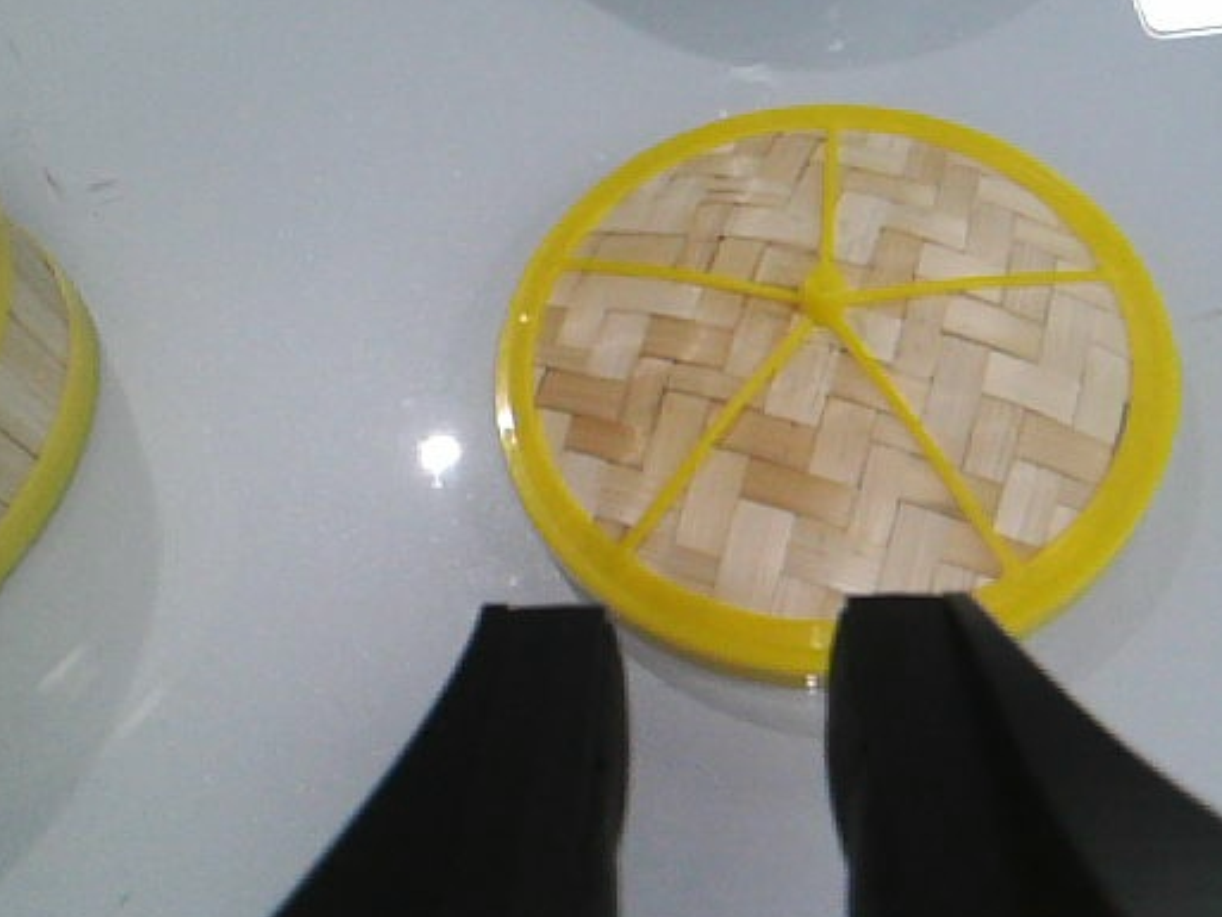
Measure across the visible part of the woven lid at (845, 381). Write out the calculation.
Real size ≈ 21.5 cm
Edges: (511, 454), (1160, 313)
Size in the image = sqrt((1160 - 511)^2 + (454 - 313)^2) = 664 px
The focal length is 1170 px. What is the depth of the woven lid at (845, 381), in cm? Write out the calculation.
Distance from the camera = focal length * real size / size in the image = 1170 * 21.5 / 664 = 37.9 cm
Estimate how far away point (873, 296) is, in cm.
37.3
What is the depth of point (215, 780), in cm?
34.4
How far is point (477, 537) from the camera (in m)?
0.38
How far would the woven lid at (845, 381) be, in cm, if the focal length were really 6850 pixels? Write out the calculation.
Distance from the camera = focal length * real size / size in the image = 6850 * 21.5 / 664 = 221.8 cm
